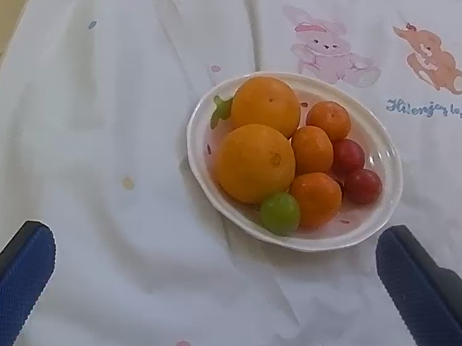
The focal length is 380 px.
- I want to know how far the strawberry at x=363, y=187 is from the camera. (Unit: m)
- 0.301 metres
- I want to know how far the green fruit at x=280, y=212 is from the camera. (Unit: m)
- 0.265 metres
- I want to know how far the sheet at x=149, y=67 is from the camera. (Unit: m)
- 0.372 metres
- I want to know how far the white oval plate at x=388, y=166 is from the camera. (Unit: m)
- 0.326 metres
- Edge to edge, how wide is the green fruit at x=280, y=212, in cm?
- 3.1 centimetres
